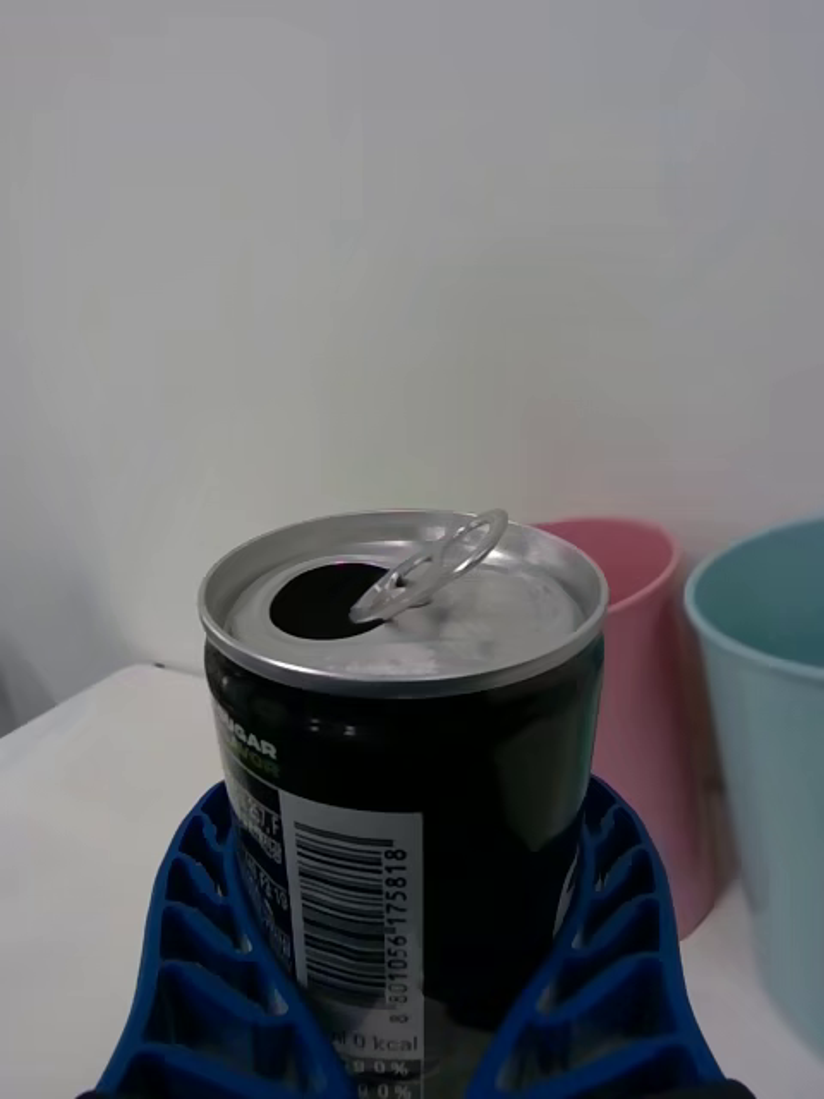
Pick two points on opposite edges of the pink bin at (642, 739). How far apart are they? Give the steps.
True size ≈ 24.8 cm
Edges: (603, 516), (695, 923)
Apparent size = √((695 − 603)² + (923 − 516)²) = 417 px
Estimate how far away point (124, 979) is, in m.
0.47
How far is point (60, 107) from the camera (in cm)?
63.9
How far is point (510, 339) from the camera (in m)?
0.46
